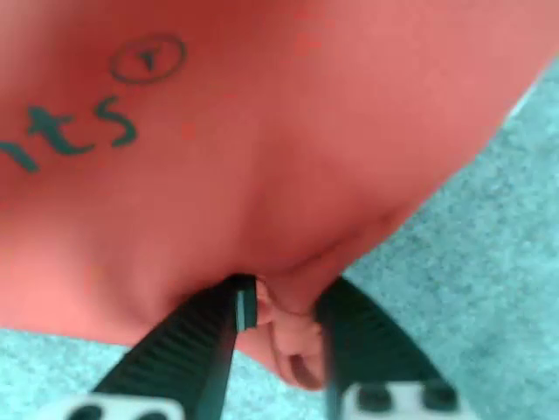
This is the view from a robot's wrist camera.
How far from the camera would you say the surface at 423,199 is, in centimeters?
I'd say 11.6 centimeters.
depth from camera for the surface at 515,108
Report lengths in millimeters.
About 109 millimeters.
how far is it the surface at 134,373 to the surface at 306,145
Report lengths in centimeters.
Straight line: 6.9 centimeters.
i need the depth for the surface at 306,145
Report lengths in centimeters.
Close to 10.9 centimeters.
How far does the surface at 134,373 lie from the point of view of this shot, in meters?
0.085 meters, roughly.
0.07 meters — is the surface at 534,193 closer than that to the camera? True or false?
False
